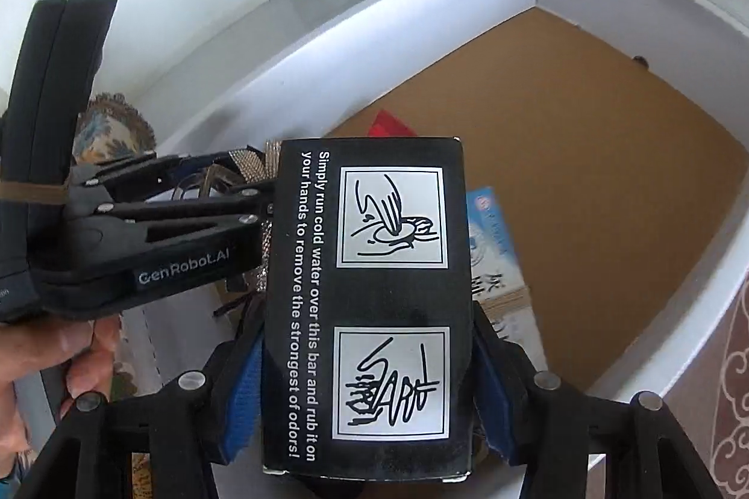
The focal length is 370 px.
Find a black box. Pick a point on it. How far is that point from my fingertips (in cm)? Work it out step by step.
Where the fingertips would meet: at (366, 319), depth ≈ 12.9 cm
Black box: at (367, 393), depth ≈ 11.0 cm
Forward = object depth - fingertip depth = 11.0 - 12.9 = -1.9 cm
Right of the fingertips ≈ 0.0 cm
Down from the fingertips ≈ 2.0 cm
Total distance = sqrt(forward^2 + right^2 + down^2) = sqrt((-1.9)^2 + 0.0^2 + 2.0^2) = 2.8 cm
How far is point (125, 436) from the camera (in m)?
0.07
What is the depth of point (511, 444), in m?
0.07
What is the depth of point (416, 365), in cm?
11.1
